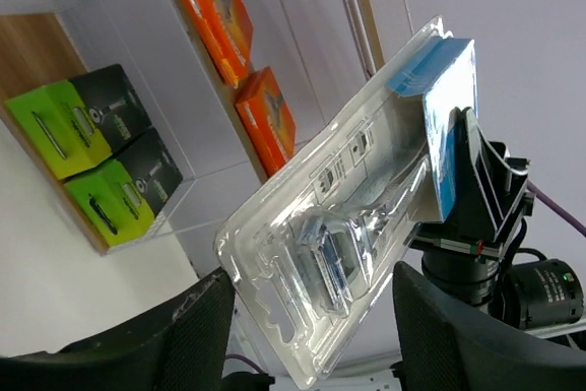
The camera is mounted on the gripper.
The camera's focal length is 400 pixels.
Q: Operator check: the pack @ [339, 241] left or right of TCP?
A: Right
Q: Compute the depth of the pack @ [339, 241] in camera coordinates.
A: About 16.7 centimeters
